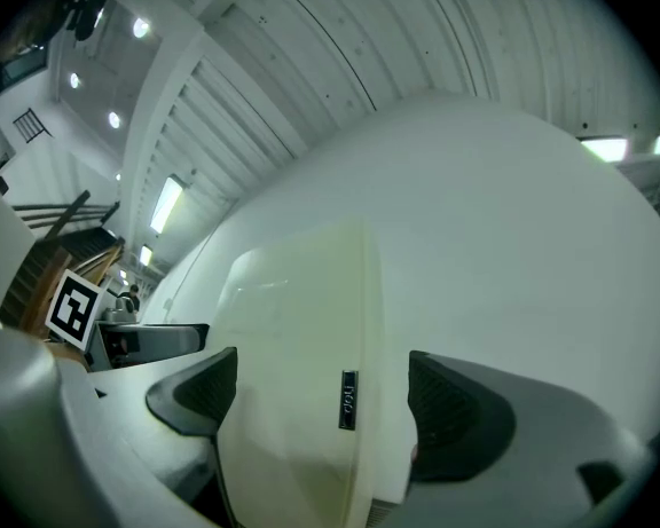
**Question:** In this image, is the spot at pixel (x=308, y=148) over 50 cm away from the camera?
[A] No
[B] Yes
**Answer:** B

**Question:** what depth is the spot at pixel (x=301, y=158) at
[A] 109.1 cm
[B] 192.9 cm
[C] 341.0 cm
[D] 603.0 cm
**Answer:** A

**Question:** Of the spot at pixel (x=225, y=194) and the spot at pixel (x=215, y=243), which sits deeper in the scene?
[A] the spot at pixel (x=225, y=194)
[B] the spot at pixel (x=215, y=243)
**Answer:** A

**Question:** Range to the spot at pixel (x=195, y=184)?
[A] 664.3 cm
[B] 71.9 cm
[C] 316.6 cm
[D] 150.9 cm
**Answer:** D

**Question:** what depth is the spot at pixel (x=254, y=105) at
[A] 367.4 cm
[B] 188.4 cm
[C] 96.6 cm
**Answer:** C

**Question:** Give me the range from the camera to the spot at pixel (x=250, y=121).
[A] 163.7 cm
[B] 106.9 cm
**Answer:** B

